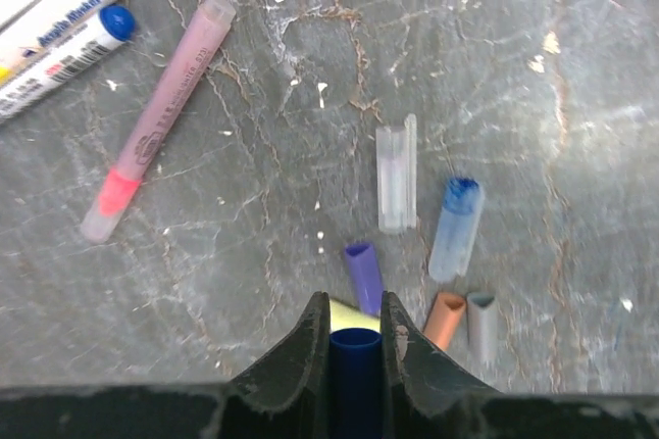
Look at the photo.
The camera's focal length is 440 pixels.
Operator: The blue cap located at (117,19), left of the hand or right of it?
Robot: left
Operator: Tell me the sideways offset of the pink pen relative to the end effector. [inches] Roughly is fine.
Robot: left 2
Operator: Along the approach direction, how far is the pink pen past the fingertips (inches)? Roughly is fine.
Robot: 3
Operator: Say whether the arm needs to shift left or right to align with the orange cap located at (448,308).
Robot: right
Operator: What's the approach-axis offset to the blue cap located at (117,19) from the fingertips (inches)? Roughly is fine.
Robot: 3
